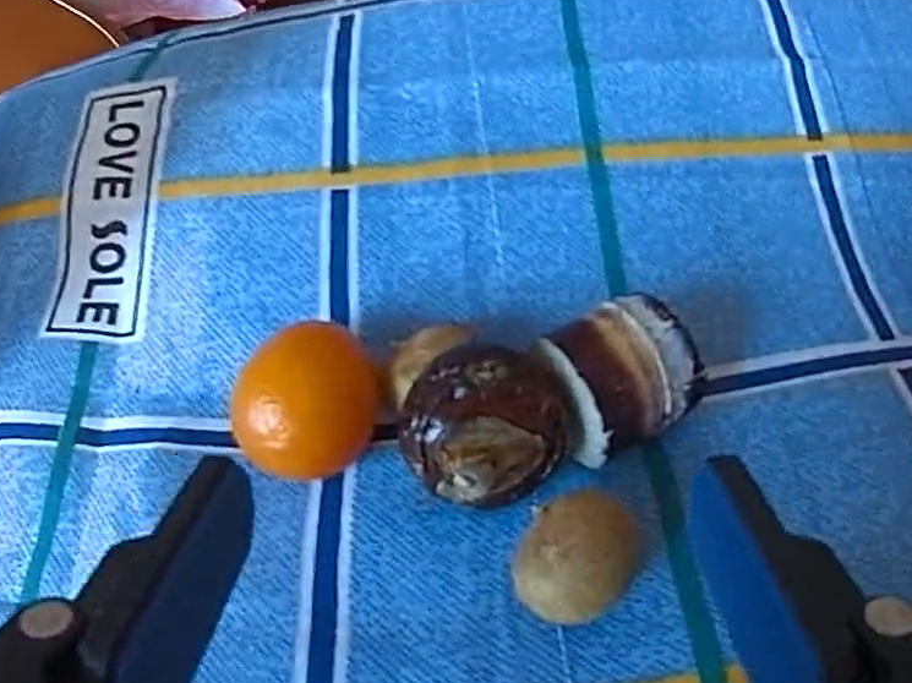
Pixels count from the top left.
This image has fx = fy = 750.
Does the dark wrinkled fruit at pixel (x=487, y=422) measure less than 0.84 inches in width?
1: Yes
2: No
2
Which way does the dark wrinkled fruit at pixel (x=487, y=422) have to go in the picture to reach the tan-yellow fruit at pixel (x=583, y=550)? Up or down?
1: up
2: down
2
